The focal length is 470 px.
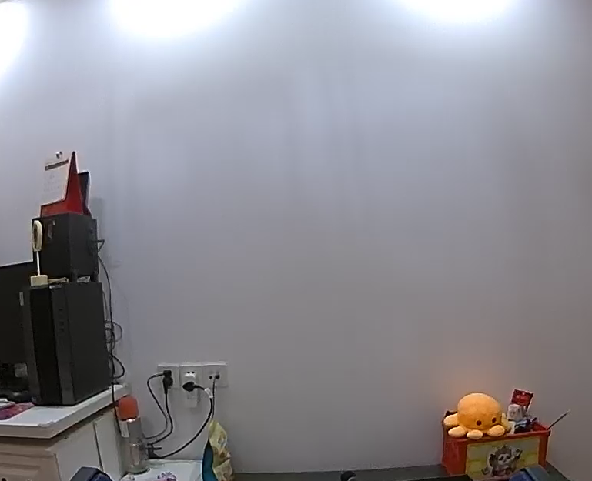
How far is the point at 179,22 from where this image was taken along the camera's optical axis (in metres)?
1.686

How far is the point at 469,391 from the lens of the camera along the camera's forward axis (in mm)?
1473

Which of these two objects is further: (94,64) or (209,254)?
(94,64)

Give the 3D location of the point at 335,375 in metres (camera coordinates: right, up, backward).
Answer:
(0.129, -0.439, -1.507)

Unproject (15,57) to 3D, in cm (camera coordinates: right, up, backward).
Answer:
(-123.3, 88.3, -175.3)

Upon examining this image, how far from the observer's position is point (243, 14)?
1.668 meters

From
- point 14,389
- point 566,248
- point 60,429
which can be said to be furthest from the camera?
point 566,248

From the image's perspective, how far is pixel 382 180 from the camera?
1565 mm

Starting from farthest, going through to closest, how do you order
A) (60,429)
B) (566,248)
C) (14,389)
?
(566,248)
(14,389)
(60,429)

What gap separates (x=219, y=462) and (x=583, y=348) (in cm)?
133.1

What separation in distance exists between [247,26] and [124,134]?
1.973ft

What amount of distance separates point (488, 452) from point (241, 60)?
1558mm

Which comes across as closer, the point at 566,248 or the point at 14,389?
the point at 14,389

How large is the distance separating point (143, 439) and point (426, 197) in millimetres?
1263

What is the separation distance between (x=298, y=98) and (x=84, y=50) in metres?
0.924

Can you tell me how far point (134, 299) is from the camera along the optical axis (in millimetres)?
1580

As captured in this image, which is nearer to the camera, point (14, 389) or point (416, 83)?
point (14, 389)

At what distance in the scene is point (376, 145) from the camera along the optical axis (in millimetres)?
1579

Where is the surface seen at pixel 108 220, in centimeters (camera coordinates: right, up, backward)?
(-66.8, 9.1, -161.8)

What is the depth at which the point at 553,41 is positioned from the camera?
158.8 cm

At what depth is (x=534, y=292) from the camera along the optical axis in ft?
4.900

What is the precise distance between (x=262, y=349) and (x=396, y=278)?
0.497 meters

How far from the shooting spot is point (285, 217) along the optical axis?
1.571 m
